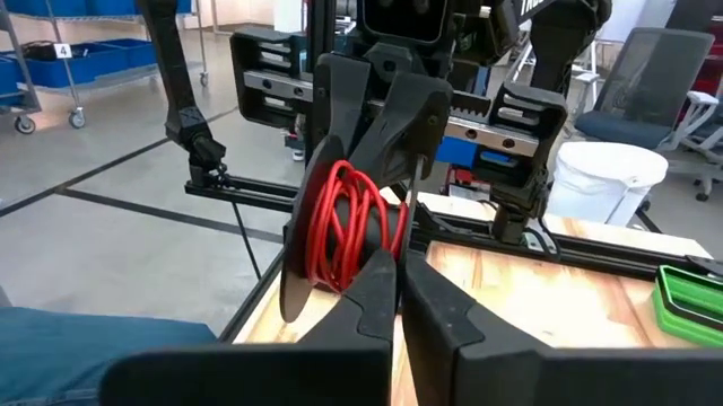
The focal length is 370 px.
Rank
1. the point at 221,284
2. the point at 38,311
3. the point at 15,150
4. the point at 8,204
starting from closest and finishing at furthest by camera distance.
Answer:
the point at 38,311, the point at 221,284, the point at 8,204, the point at 15,150

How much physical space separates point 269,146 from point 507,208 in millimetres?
2509

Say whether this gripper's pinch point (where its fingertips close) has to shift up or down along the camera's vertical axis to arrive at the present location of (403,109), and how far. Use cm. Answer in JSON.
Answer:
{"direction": "up", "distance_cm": 6.3}

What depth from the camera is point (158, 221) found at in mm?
1924

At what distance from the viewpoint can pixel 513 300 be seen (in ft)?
1.813

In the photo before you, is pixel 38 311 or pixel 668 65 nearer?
pixel 38 311

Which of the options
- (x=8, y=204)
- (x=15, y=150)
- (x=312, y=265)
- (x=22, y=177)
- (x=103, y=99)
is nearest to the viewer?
(x=312, y=265)

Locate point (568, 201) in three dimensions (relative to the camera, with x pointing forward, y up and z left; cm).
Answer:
(168.3, 1.6, -94.9)

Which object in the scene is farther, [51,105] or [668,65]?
[51,105]

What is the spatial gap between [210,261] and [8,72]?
2.309m

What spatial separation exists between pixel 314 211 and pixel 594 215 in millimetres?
1882

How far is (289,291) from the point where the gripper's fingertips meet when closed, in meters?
0.034

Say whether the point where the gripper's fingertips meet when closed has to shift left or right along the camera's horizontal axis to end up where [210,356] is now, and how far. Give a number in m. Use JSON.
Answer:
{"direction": "left", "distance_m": 0.025}

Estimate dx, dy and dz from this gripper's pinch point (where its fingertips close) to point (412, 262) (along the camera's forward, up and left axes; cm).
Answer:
(-1.2, 0.3, -0.3)

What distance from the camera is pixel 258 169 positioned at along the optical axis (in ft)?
8.295

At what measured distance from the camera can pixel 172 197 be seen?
2134mm

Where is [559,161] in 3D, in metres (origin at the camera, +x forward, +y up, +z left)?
(1.679, 0.199, -0.906)

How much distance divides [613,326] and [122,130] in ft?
11.232

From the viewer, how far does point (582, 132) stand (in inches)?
95.86

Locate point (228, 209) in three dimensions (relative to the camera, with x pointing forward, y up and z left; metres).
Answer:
(2.075, -0.025, 0.766)

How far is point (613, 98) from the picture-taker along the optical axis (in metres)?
2.566

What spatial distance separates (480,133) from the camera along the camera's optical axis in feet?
0.637

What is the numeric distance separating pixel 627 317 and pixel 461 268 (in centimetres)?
24.8

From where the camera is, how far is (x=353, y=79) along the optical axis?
0.581ft

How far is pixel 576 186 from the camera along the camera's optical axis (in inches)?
63.83

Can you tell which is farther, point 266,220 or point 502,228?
point 266,220

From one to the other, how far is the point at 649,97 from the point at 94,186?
3565 millimetres
